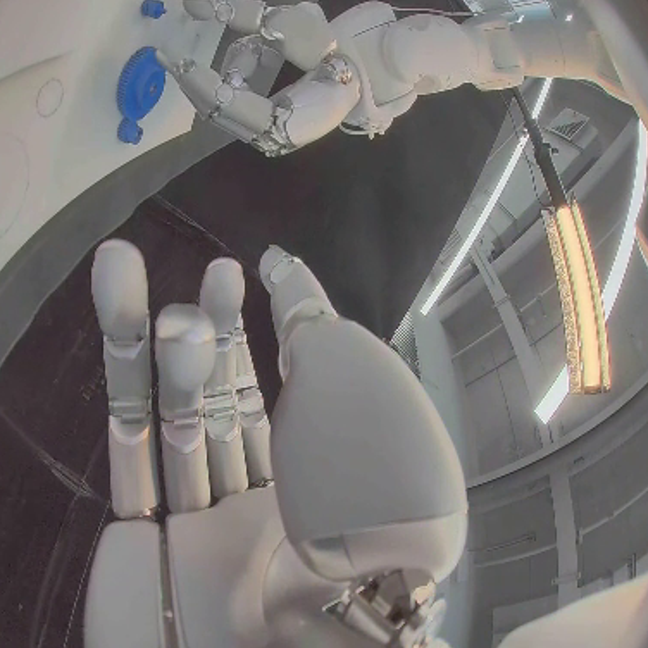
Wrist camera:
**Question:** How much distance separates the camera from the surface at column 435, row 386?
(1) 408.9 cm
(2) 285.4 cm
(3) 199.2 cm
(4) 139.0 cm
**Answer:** (3)

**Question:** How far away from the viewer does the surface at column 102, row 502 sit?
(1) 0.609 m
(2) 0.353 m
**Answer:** (2)

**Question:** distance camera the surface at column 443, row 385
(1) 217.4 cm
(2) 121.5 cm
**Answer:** (1)

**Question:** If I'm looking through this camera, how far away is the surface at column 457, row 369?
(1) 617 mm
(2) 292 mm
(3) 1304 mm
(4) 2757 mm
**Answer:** (4)

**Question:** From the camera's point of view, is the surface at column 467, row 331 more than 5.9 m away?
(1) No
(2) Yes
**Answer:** (1)

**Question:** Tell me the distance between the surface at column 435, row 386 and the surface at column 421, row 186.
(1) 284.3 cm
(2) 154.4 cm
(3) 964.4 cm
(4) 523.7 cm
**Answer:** (2)

